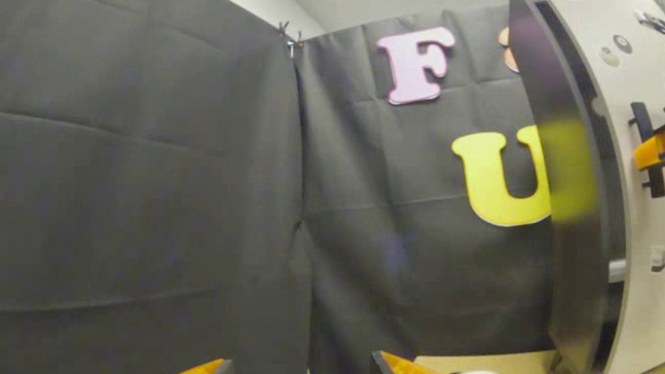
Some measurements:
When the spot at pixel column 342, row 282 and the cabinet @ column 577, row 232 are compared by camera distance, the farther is the spot at pixel column 342, row 282.
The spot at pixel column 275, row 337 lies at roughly 906 millimetres from the camera.
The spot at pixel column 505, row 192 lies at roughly 917 millimetres from the camera.
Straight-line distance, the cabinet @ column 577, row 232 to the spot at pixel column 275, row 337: 877 millimetres.
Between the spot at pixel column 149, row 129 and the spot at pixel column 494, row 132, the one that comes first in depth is the spot at pixel column 149, row 129.
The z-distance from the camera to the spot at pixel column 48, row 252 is 415 millimetres.
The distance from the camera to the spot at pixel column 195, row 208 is 764 millimetres.
